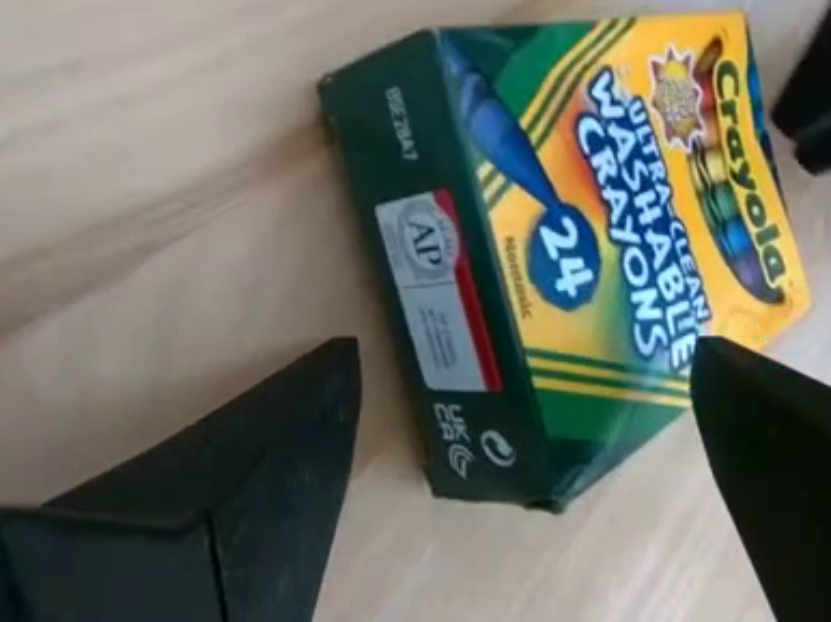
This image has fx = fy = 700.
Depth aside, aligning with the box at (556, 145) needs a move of 0.4 centimetres to the right and 3.3 centimetres up.
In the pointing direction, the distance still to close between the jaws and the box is 0.9 centimetres.
